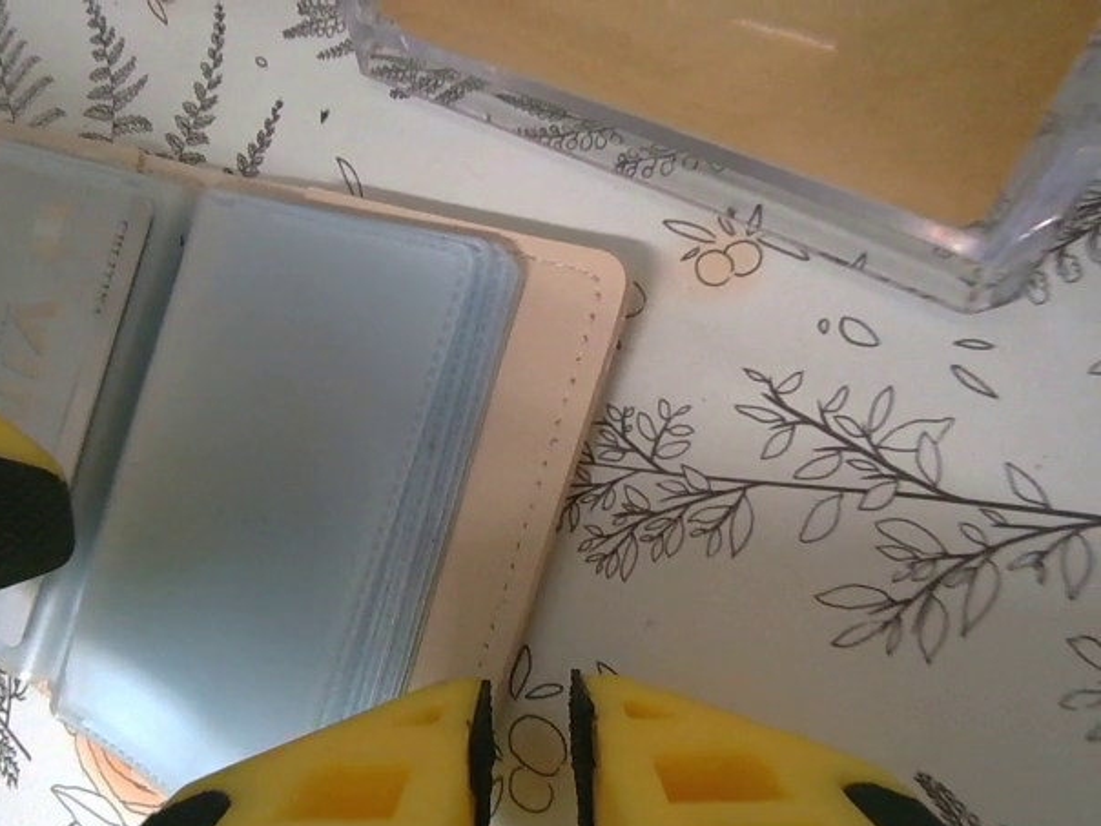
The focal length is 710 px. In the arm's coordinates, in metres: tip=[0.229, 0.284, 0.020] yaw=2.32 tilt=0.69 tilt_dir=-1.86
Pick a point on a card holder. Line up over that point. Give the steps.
Card holder: at (545, 474)
Where the gripper would land: (551, 697)
Error right in the picture: about 0.003 m
Error up in the picture: about 0.030 m
Picture right, in the arm's axes = (cos(yaw), sin(yaw)) = (cos(2.32), sin(2.32)) = (-0.681, 0.732)
Picture up, in the arm's axes = (-sin(yaw), cos(yaw)) = (-0.732, -0.681)
Move = error right * picture right + error up * picture up = 0.003 * (-0.681, 0.732) + 0.030 * (-0.732, -0.681) = (-0.024, -0.018) m
New position = tip + move = (0.229, 0.284) + (-0.024, -0.018) = (0.205, 0.266) m
Distance to move = sqrt((-0.024)^2 + (-0.018)^2) = 0.030 m
Already lined up (within 0.02 m)? 0.030 >= 0.02, so no
